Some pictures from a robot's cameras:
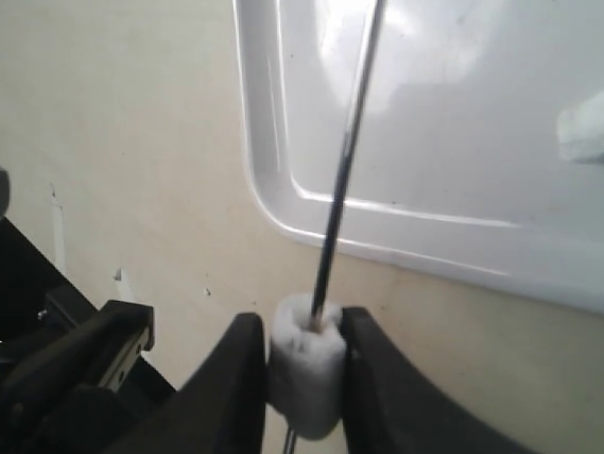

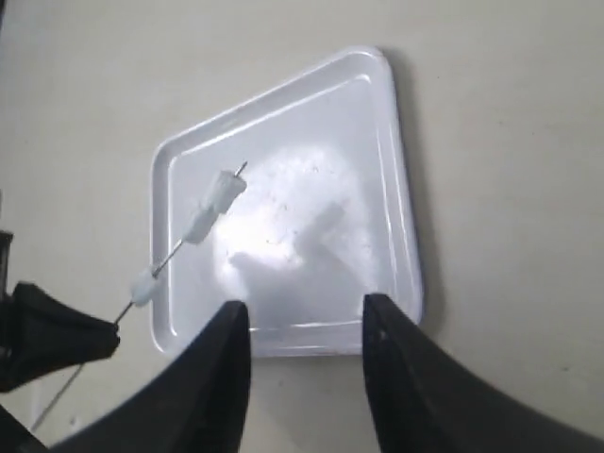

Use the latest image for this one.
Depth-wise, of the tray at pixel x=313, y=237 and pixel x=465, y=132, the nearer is pixel x=465, y=132.
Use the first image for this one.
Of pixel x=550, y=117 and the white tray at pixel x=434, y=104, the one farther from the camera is the white tray at pixel x=434, y=104.
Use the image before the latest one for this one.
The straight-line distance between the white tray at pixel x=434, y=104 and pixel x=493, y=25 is 0.029 meters.
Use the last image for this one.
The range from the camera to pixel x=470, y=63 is 0.274 meters.
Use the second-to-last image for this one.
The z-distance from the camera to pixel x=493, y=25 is 0.152 meters.
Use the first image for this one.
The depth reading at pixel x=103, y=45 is 0.321 meters.
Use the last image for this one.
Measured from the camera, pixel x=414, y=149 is 0.288 meters away.
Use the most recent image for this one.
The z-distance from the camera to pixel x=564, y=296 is 0.224 meters.
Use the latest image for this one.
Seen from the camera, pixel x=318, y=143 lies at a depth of 0.339 meters.
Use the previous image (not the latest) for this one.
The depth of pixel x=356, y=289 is 0.213 meters.
